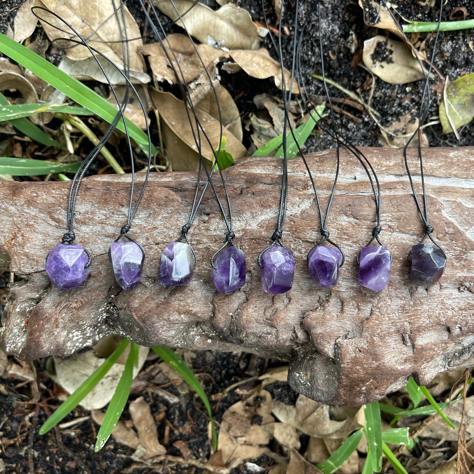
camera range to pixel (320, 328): 10.7 inches
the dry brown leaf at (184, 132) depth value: 13.6 inches
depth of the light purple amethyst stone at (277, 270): 10.6 inches
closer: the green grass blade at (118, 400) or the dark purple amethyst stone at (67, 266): the dark purple amethyst stone
